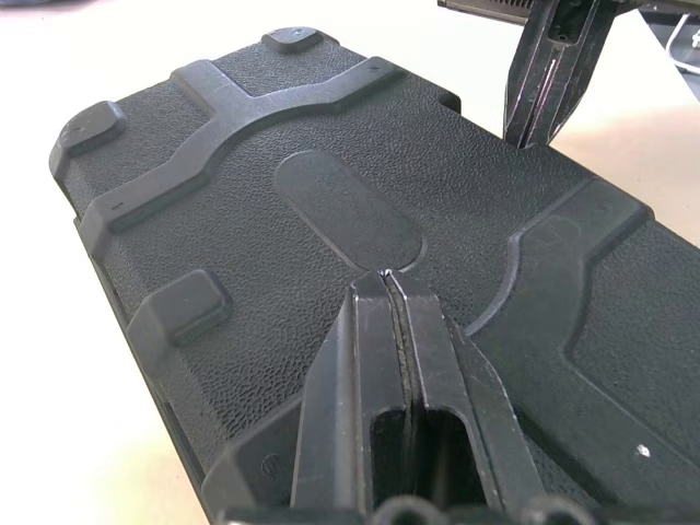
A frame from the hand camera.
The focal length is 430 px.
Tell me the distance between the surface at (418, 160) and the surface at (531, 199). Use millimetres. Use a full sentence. Measured point to point, the surface at (418, 160) and the surface at (531, 199) are 40 mm apart.
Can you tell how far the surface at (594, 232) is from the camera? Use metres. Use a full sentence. From the viewpoint of this photo, the surface at (594, 232) is 0.125 m away.
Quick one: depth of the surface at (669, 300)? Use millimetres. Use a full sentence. Seen from the camera, the surface at (669, 300) lies at a depth of 113 mm.
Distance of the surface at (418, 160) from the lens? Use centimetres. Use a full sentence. The surface at (418, 160) sits 15.1 cm from the camera.
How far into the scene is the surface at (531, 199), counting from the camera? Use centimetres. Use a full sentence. From the lens, the surface at (531, 199) is about 13.6 cm away.
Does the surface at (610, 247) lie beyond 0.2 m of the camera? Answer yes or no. No.
